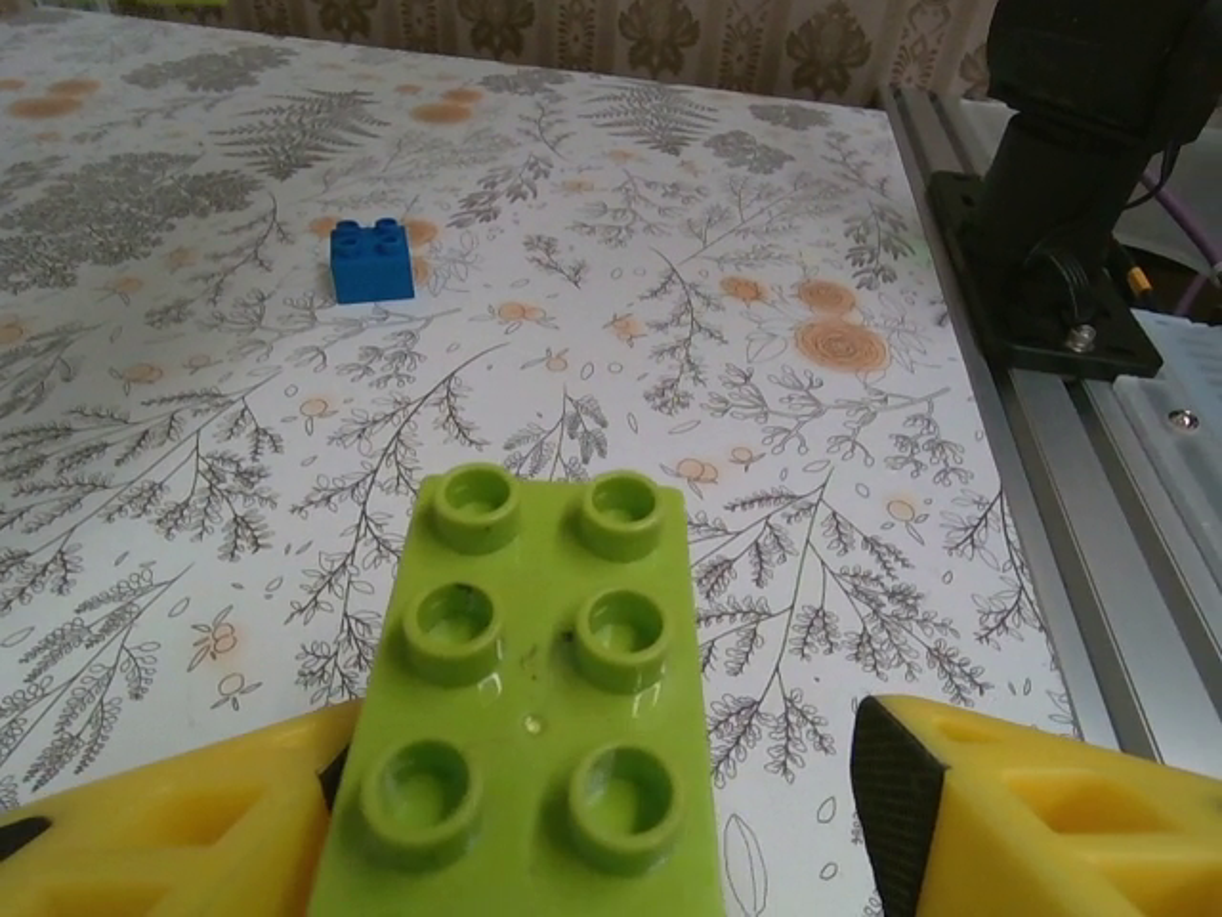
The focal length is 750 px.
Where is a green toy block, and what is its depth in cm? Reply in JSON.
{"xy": [527, 765], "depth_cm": 6.3}
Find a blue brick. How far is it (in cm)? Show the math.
Position in the image: (371, 262)
Edge pixels: (330, 263), (408, 256)
Apparent size = sqrt((408 - 330)^2 + (263 - 256)^2) = 78 px
Real size: about 3.1 cm
Depth = focal length * real size / apparent size = 750 * 3.1 / 78 = 29.8 cm
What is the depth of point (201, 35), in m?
0.592
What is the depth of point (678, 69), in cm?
63.2
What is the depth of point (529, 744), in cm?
6.5
